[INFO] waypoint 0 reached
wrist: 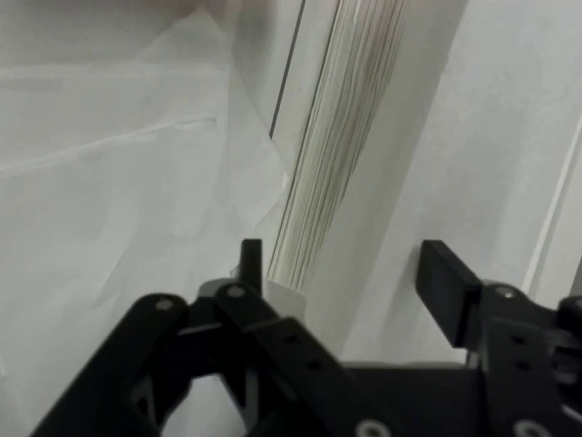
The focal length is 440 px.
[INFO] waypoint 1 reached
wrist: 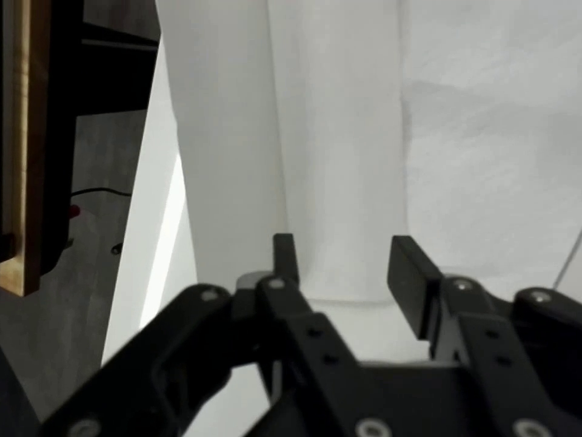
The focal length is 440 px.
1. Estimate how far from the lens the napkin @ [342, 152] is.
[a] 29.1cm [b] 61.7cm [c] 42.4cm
a
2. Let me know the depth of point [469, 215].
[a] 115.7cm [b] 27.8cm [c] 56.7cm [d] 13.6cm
b
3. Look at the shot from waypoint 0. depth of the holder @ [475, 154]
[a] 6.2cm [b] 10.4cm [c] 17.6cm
c
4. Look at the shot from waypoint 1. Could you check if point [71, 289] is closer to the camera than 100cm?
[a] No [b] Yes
a
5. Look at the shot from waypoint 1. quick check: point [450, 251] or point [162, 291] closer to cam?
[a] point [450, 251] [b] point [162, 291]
a
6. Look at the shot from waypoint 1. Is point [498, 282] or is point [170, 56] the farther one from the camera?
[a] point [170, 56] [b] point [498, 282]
b
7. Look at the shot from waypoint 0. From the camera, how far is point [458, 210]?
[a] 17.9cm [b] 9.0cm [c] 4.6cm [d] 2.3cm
a
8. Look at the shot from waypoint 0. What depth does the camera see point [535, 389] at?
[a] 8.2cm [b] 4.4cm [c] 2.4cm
a
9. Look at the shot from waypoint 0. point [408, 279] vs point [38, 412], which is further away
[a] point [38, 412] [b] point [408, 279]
a
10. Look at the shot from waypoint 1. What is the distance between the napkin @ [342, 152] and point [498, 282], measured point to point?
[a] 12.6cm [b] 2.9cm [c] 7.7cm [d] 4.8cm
a
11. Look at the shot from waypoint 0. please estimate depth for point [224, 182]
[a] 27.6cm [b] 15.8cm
a
